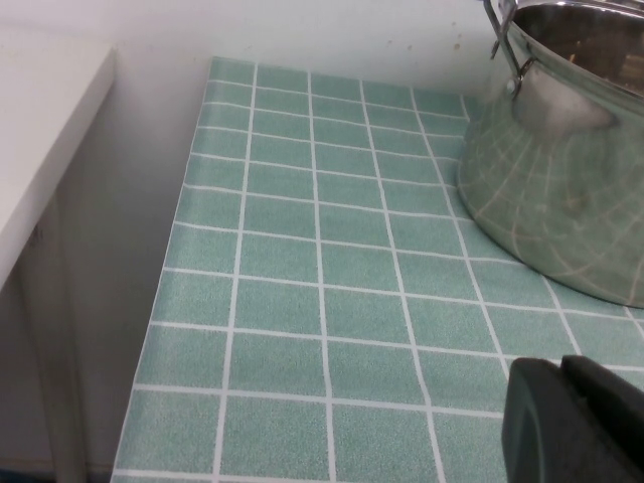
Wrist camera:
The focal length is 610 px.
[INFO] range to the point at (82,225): 26.0 inches
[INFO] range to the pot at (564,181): 13.8 inches
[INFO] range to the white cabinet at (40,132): 16.3 inches
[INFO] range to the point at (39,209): 15.3 inches
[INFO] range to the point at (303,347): 12.0 inches
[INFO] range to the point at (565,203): 14.0 inches
